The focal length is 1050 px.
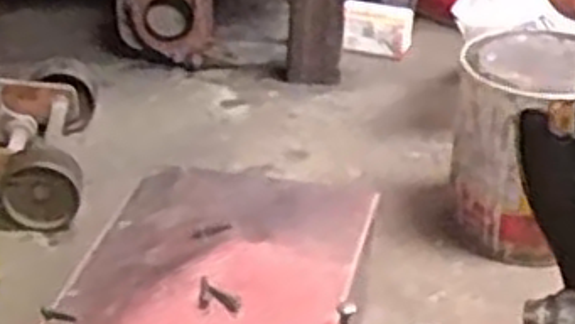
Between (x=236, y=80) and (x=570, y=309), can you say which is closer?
(x=570, y=309)

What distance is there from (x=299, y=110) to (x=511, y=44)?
13.87 inches

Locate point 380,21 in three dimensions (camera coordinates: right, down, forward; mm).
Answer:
(135, -206, 1548)

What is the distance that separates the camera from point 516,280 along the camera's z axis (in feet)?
3.655

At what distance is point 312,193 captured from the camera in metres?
1.020

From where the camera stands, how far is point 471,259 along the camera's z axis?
3.737 ft

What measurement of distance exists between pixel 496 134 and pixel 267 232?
0.258m

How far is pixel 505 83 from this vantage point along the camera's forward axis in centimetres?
107.5

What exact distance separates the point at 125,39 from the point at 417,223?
1.776 ft

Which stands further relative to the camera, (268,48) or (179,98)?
(268,48)

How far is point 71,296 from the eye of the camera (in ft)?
2.951

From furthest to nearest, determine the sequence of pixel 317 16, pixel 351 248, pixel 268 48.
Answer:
pixel 268 48 → pixel 317 16 → pixel 351 248

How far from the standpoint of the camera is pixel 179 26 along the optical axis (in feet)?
4.846

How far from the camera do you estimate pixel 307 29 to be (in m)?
1.428

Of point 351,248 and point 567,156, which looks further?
point 351,248

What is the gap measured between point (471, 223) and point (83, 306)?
0.447 metres

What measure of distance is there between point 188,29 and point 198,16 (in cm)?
2.4

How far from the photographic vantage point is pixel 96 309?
877mm

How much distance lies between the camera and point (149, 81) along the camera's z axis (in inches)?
57.94

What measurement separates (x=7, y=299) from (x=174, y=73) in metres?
0.534

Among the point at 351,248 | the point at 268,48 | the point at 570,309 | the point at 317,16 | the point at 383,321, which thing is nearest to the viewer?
the point at 570,309

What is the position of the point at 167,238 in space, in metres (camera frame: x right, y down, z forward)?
(-0.110, 0.071, 0.959)

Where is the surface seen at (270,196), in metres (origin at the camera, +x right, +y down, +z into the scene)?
(-0.016, 0.033, 1.008)
